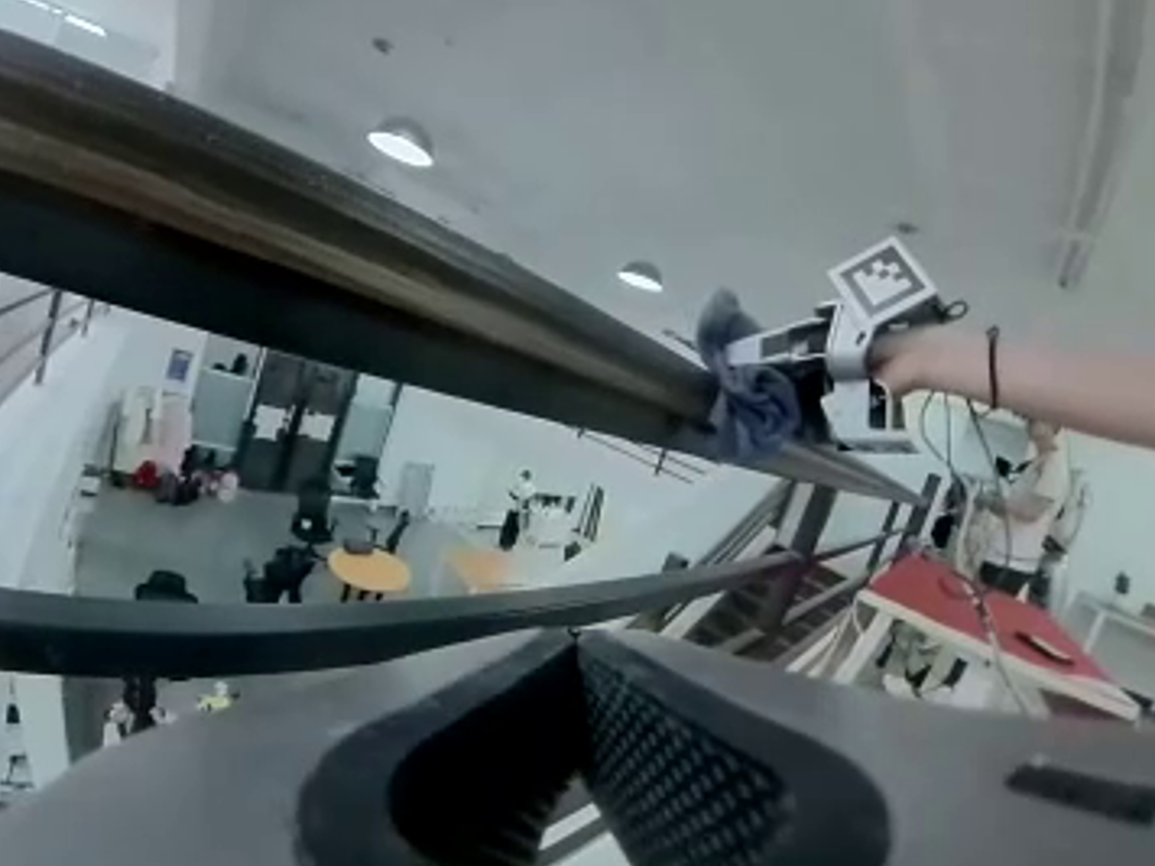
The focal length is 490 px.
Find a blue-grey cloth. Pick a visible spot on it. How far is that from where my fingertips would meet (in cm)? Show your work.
Where the fingertips would meet: pixel (603, 607), depth ≈ 11.0 cm
Blue-grey cloth: pixel (760, 403), depth ≈ 42.3 cm
Ahead = object depth - fingertip depth = 42.3 - 11.0 = 31.3 cm
Right of the fingertips ≈ 16.3 cm
Down from the fingertips ≈ -3.4 cm
Total distance = sqrt(ahead^2 + right^2 + down^2) = sqrt(31.3^2 + 16.3^2 + (-3.4)^2) = 35.5 cm
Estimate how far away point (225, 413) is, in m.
7.239
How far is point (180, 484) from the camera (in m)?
6.390
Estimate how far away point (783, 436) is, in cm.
42.9
